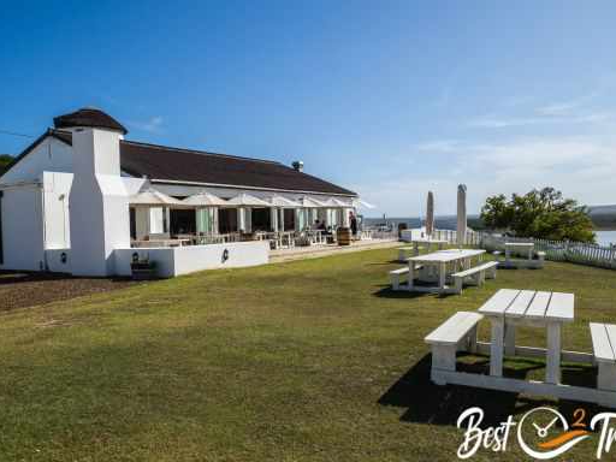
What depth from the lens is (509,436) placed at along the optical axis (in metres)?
3.56

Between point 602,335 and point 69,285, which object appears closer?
point 602,335

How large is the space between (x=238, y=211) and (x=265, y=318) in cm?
1778

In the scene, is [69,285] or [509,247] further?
[509,247]

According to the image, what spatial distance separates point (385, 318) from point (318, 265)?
8.37m

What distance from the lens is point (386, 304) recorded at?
8687mm

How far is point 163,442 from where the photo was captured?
137 inches

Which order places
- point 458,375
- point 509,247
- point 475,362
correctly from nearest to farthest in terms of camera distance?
point 458,375 < point 475,362 < point 509,247

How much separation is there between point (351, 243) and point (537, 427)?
886 inches

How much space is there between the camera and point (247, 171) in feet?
94.7

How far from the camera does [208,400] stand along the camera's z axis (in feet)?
13.9

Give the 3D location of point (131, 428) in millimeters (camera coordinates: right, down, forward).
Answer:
(-1363, 1530, 3691)

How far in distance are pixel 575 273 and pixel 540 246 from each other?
16.6 feet

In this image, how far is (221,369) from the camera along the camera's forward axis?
16.6 feet

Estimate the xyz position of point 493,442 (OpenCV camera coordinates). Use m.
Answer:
(1.33, 1.52, 3.45)

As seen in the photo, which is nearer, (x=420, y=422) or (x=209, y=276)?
(x=420, y=422)

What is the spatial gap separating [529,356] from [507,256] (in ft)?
34.7

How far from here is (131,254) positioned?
14.1 metres

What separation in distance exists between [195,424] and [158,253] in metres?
10.8

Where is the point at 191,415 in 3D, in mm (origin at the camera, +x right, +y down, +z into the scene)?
(-952, 1513, 3916)

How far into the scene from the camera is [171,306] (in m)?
9.11

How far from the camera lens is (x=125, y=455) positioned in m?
3.29

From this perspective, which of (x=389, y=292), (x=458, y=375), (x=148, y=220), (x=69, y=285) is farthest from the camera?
(x=148, y=220)
